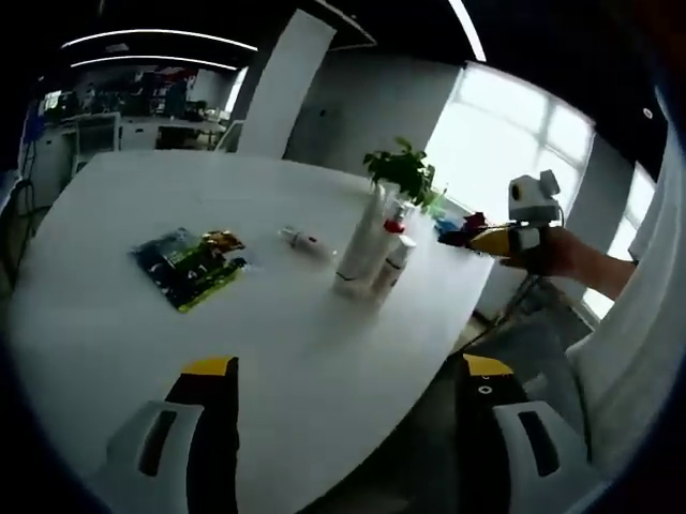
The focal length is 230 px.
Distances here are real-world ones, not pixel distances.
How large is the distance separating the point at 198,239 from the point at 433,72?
123.91 inches

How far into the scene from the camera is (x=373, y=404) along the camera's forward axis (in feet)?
0.695

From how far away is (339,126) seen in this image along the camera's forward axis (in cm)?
293.9

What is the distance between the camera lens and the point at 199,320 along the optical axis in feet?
0.694

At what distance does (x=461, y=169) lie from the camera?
2170 mm

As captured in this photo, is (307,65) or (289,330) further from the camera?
(307,65)

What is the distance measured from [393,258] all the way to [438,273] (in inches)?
13.52

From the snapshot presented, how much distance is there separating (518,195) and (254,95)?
113.15 inches

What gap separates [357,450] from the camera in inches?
6.21

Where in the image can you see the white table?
[107, 203]

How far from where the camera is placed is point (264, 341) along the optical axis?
23.3cm

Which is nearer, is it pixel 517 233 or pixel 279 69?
pixel 517 233

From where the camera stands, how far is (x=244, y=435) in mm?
133

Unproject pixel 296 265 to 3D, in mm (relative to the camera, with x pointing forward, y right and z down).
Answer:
(385, -89, 16)

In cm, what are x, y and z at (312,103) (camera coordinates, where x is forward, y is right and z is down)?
(313.7, -58.7, -255.4)

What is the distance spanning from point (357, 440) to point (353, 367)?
0.094 m

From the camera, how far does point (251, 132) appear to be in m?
2.327

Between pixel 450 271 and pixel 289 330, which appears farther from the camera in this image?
pixel 450 271
